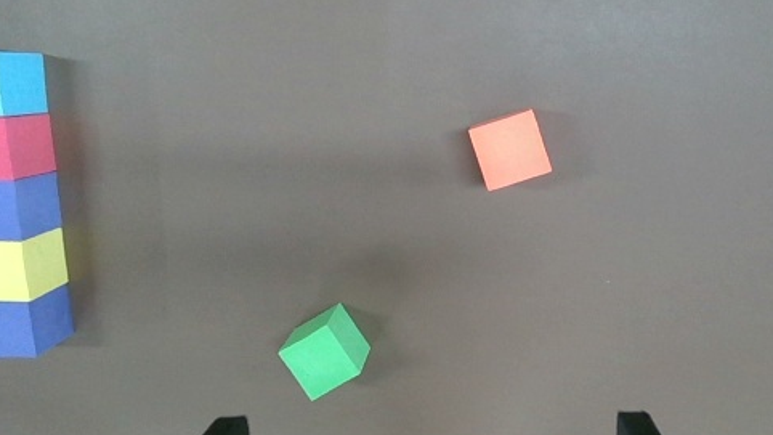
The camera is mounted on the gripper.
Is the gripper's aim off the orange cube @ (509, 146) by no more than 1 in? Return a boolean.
false
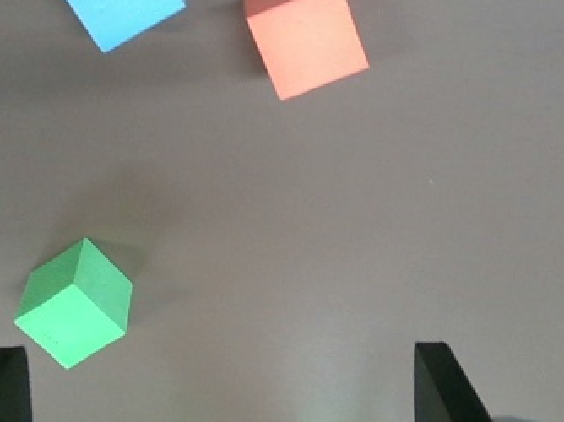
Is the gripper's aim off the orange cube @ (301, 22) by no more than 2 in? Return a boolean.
false
